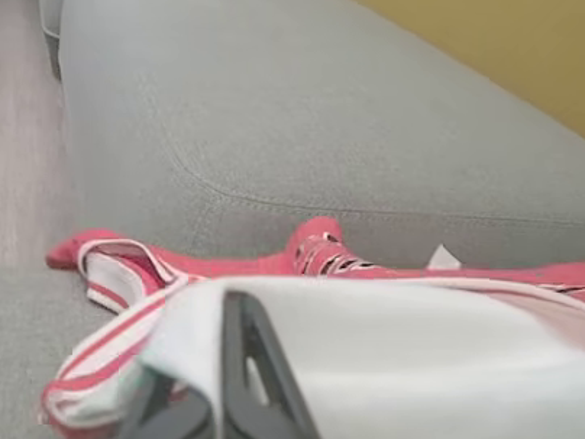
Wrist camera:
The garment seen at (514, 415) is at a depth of 0.133 metres.
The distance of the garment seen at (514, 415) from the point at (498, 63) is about 1.064 metres.
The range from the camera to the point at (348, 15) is 1.209 metres.
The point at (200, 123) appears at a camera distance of 0.642 metres.
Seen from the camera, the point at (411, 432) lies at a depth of 0.126 metres.
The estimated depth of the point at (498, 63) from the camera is 1.127 metres.
